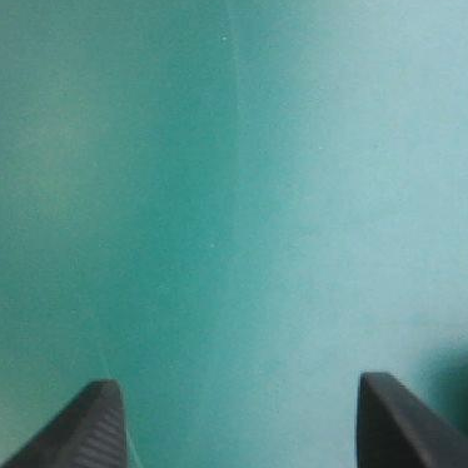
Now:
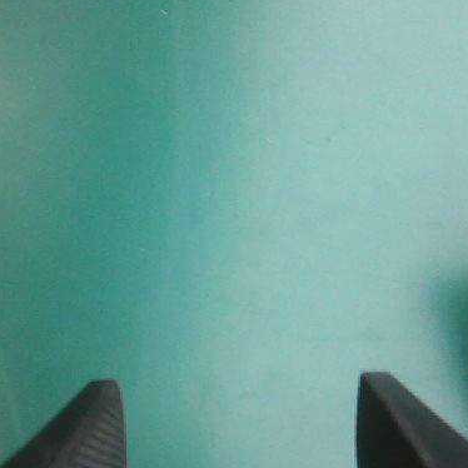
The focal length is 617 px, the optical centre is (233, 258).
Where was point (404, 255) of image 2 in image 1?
[448, 249]
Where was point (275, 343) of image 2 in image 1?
[329, 327]
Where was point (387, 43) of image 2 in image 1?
[430, 57]
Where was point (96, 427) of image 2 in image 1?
on the gripper
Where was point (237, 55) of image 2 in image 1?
[292, 74]
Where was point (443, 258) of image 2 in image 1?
out of view
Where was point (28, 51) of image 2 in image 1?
[112, 79]
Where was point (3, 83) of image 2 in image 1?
[92, 106]
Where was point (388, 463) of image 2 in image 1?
on the gripper
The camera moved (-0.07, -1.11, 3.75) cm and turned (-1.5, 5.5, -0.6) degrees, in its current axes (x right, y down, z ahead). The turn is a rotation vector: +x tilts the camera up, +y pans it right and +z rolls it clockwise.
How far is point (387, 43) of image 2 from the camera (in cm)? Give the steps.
Same point in image 1: (430, 57)
Lens distortion: small
Without the rotation = (430, 57) rotated by (1.5, -5.5, 0.6) degrees = (370, 46)
Shift in x = 370 - 387 = -17 px
Pixels from centre = 370 - 233 = 137 px
Depth = (focal length · move right - pixels from centre · move ahead) / shift = (617 · (-0.07) - 137 · 3.75) / (-17) = (-43.19 - 513.75) / (-17) = -556.94 / (-17) = 32.8 cm
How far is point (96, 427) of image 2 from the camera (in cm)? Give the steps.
Same point in image 1: it moves with the camera, so can't triangulate
Estimated depth ≈ 9.9 cm
